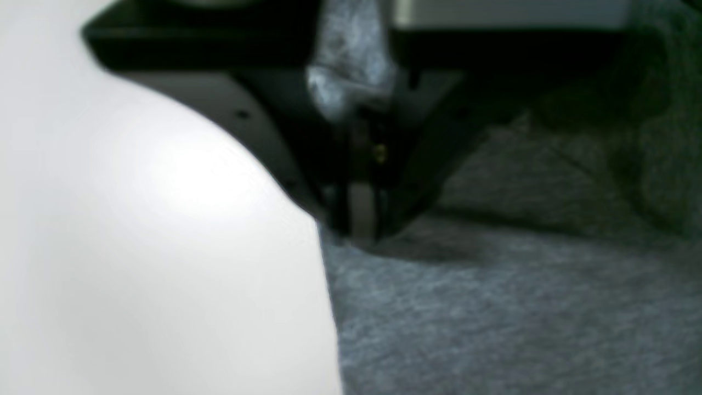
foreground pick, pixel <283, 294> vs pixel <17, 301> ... pixel <283, 294>
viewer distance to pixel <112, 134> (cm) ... 15
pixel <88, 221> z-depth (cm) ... 15
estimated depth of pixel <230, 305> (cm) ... 13
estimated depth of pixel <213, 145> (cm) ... 14
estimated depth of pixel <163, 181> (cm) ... 14
